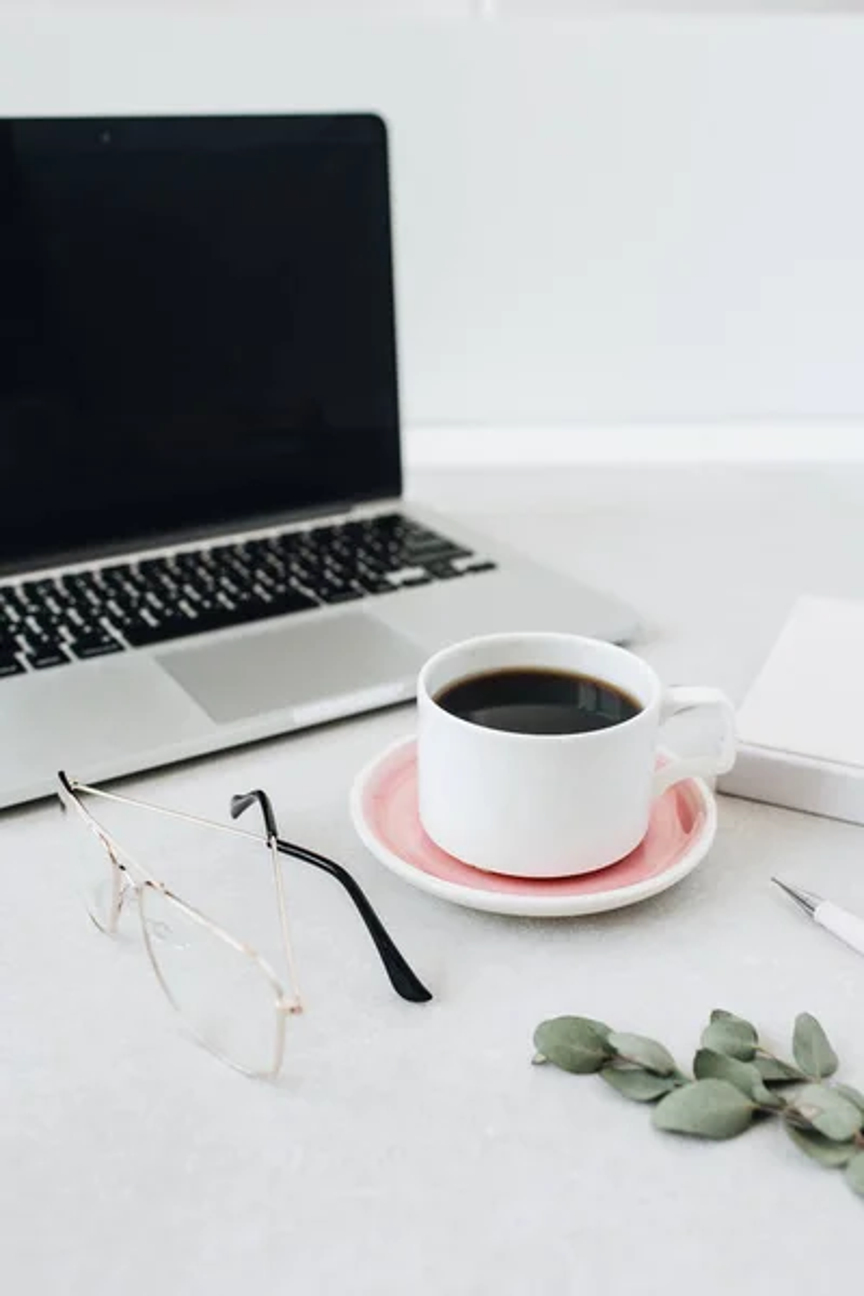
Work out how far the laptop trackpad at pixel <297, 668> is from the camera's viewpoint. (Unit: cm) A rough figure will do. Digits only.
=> 95
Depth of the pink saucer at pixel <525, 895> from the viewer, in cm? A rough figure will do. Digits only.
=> 76
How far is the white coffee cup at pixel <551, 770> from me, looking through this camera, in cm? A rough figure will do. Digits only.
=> 75
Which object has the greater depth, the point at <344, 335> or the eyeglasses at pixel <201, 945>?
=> point at <344, 335>
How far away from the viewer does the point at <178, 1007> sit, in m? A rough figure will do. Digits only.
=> 0.73
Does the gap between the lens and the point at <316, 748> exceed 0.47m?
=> Yes.
